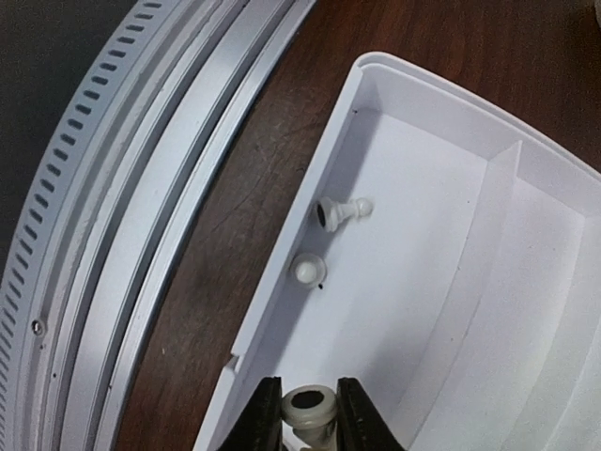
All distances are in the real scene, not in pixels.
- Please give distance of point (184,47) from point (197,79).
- I get 1.1 inches.
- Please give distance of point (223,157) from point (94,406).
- I get 6.8 inches.
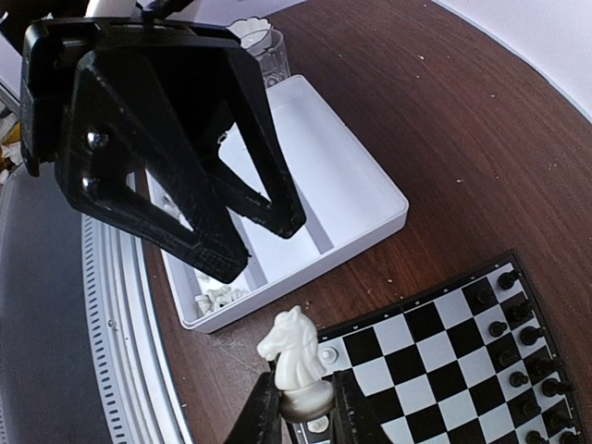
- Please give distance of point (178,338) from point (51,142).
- I get 12.0 inches.
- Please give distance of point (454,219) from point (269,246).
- I get 8.5 inches.
